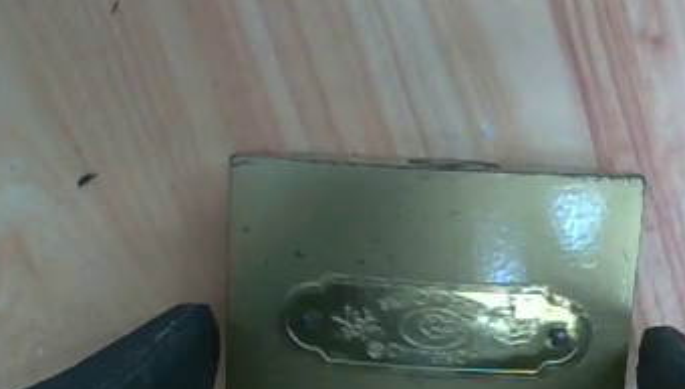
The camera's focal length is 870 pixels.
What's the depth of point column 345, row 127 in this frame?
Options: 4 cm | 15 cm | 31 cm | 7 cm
15 cm
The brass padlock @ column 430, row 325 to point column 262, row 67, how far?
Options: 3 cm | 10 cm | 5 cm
5 cm
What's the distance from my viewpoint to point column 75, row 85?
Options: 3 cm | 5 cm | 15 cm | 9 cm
15 cm
